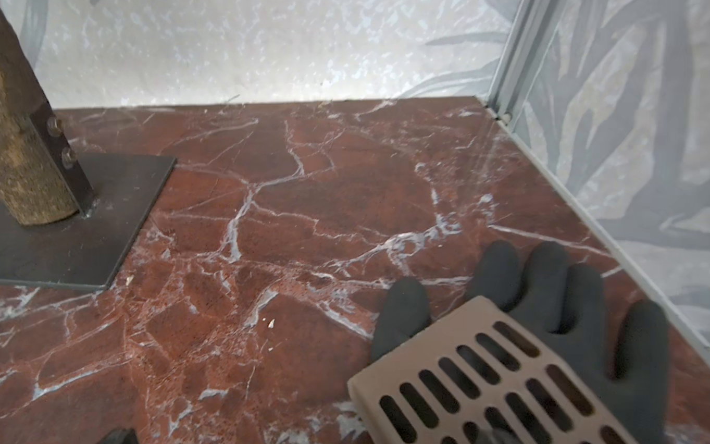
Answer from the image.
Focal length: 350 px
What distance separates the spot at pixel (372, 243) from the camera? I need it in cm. Estimated at 26.6 centimeters.
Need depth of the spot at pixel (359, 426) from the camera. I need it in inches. About 6.9 inches from the camera.
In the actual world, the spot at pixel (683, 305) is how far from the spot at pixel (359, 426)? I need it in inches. approx 11.4 inches
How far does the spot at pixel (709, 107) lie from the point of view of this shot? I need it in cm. It's 30.2 centimeters away.
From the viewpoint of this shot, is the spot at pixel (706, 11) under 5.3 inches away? no
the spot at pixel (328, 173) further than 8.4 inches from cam yes
